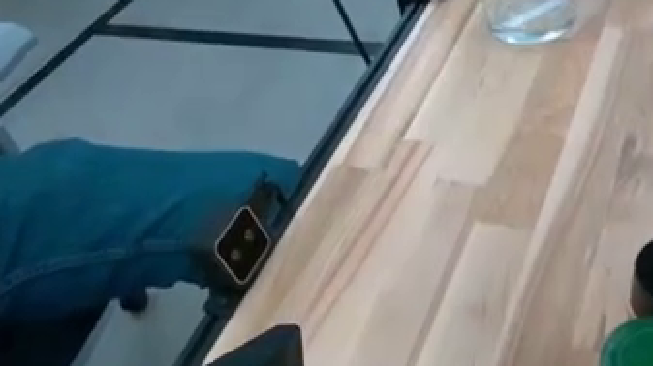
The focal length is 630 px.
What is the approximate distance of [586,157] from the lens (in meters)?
0.46

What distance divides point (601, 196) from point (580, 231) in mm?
35

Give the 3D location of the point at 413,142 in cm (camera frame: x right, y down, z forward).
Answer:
(7.4, -3.3, 52.3)

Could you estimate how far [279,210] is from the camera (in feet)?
1.66

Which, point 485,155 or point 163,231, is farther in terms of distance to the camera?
point 163,231

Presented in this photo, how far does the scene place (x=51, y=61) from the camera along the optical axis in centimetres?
266.5

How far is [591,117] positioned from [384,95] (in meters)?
0.19

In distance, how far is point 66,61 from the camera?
2.63m

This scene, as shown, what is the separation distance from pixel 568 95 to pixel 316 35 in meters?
1.80

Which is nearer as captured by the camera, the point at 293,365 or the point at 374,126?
the point at 293,365

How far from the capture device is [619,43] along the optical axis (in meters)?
0.54

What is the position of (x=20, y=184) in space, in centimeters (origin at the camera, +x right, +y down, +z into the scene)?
(-34.7, 0.6, 79.5)

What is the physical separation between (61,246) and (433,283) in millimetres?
502

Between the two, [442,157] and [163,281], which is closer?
[442,157]

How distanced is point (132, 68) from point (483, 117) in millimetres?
2106

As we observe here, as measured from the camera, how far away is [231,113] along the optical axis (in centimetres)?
205.9

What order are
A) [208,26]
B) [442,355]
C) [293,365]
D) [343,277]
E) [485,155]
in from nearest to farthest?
[293,365] < [442,355] < [343,277] < [485,155] < [208,26]

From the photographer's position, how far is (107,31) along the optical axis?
106.60 inches

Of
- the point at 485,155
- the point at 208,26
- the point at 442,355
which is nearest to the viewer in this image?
the point at 442,355

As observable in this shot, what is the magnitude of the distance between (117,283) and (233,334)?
0.39 metres

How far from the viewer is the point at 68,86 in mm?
2475

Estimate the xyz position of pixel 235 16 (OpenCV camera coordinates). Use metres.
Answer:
(-0.321, -0.612, 2.500)

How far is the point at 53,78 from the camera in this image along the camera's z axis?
2.56 metres
